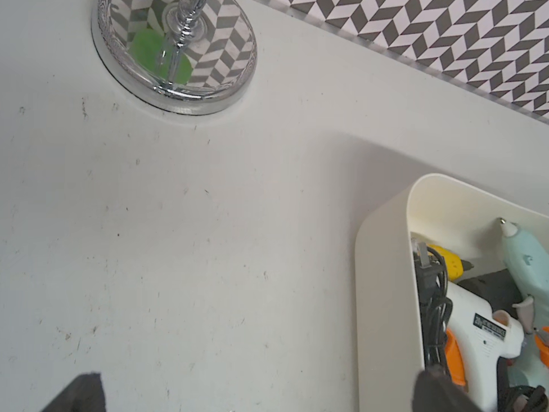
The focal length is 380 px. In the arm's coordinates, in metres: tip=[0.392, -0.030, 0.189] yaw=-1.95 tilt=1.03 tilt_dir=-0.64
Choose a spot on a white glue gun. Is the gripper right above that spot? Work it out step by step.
White glue gun: pixel (487, 332)
Spot straight below the gripper: (114, 375)
Offset right in the picture ≈ 0.269 m
Offset up in the picture ≈ 0.029 m
Picture right, in the arm's axes = (cos(yaw), sin(yaw)) = (cos(-1.95), sin(-1.95)) = (-0.370, -0.929)
Picture up, in the arm's axes = (-sin(yaw), cos(yaw)) = (0.929, -0.370)
Move = offset right × picture right + offset up × picture up = 0.269 × (-0.370, -0.929) + 0.029 × (0.929, -0.370) = (-0.073, -0.261) m
Goal = tip + move = (0.392, -0.030) + (-0.073, -0.261) = (0.319, -0.291) m
Distance to move = √((-0.073)² + (-0.261)²) = 0.271 m
Lined up (within 0.02 m)? 0.271 ≥ 0.02, so no
